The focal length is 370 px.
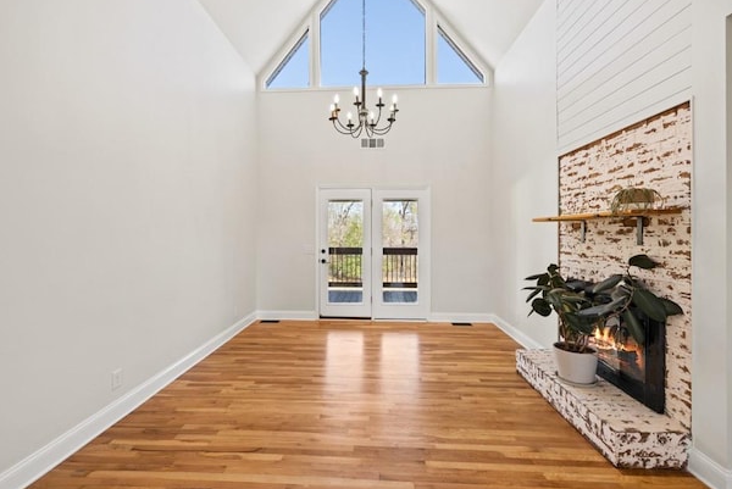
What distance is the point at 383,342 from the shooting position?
4711mm

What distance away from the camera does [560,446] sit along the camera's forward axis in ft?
7.74

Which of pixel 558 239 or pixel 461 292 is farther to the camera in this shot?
pixel 461 292

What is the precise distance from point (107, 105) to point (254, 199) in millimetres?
3181

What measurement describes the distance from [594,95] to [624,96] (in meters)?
0.41

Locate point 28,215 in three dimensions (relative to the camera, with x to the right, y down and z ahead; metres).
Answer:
(-1.83, -0.16, 1.99)

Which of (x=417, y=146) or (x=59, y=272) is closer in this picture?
(x=59, y=272)

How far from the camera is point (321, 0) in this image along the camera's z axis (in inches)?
228

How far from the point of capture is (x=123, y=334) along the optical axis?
277 cm

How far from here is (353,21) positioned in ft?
19.3

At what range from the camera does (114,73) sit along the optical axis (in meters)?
2.66

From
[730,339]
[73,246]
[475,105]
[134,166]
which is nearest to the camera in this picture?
[730,339]

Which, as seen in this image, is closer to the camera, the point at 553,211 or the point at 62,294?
the point at 62,294

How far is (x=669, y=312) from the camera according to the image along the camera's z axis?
2186mm

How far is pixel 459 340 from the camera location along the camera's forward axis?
15.7ft

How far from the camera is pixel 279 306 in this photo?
5942 mm

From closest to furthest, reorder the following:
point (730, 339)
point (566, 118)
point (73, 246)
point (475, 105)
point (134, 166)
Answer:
point (730, 339)
point (73, 246)
point (134, 166)
point (566, 118)
point (475, 105)

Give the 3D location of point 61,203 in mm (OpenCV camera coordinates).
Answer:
(-1820, -248, 2200)

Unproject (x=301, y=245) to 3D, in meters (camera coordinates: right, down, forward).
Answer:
(-1.02, 0.02, 5.93)

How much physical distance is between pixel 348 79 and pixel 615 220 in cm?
451

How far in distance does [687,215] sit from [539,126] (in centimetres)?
233

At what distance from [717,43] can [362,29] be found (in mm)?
4946

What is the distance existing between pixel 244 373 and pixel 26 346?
6.17ft
